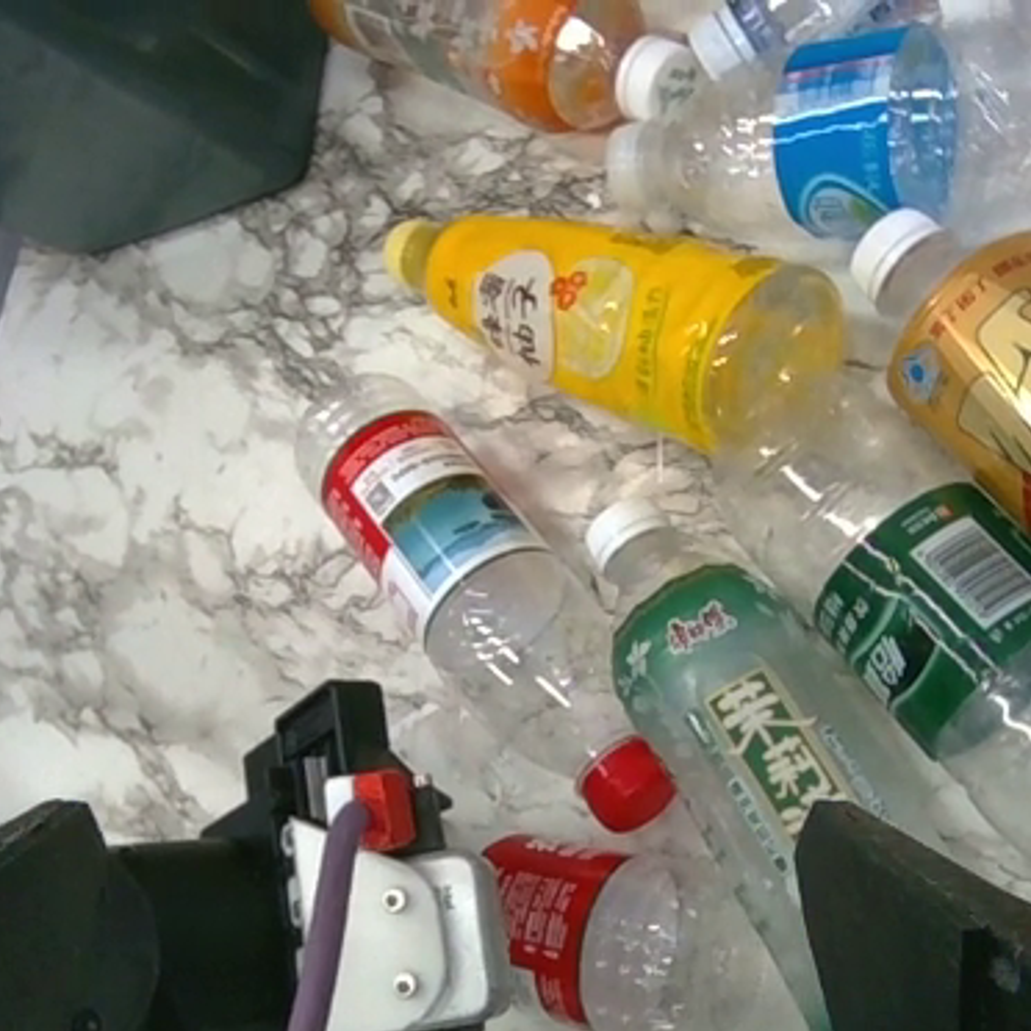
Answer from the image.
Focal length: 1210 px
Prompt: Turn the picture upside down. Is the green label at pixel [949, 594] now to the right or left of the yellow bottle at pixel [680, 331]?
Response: left

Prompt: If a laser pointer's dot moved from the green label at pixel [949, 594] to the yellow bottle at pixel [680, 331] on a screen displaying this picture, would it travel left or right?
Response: left

